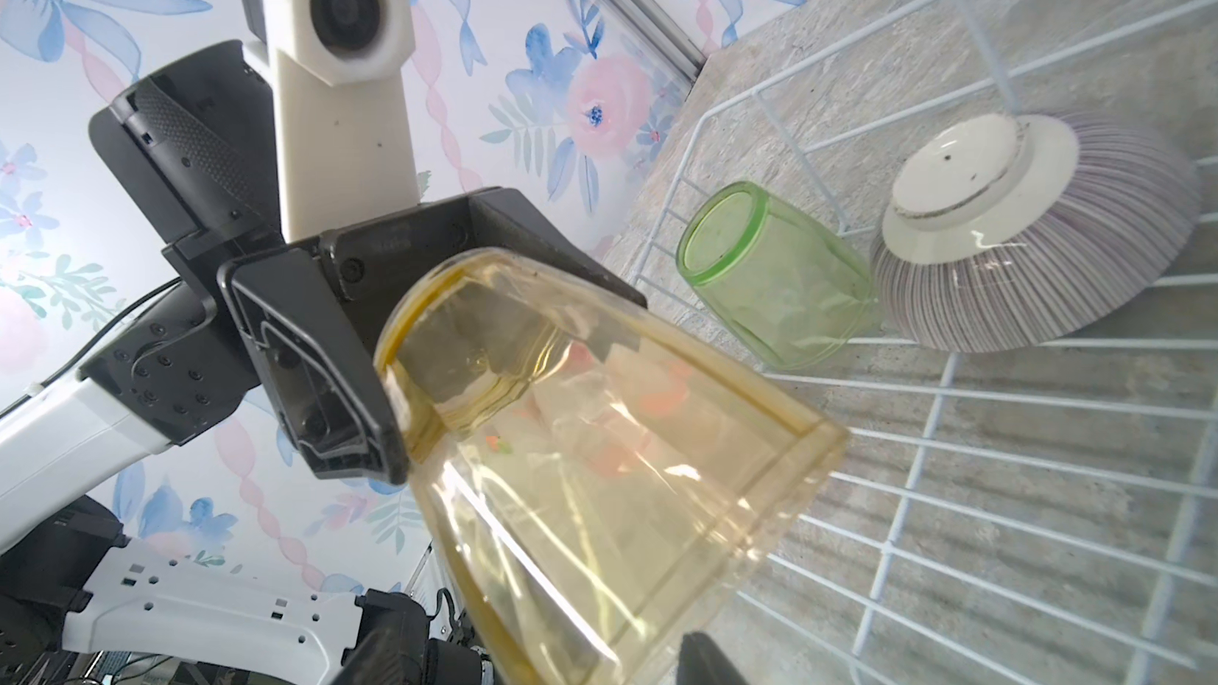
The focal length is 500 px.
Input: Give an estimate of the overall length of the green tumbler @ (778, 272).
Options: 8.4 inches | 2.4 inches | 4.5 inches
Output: 4.5 inches
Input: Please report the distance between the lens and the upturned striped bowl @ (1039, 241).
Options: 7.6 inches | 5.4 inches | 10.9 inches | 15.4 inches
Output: 7.6 inches
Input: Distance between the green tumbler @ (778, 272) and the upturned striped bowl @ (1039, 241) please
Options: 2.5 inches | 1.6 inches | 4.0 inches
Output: 4.0 inches
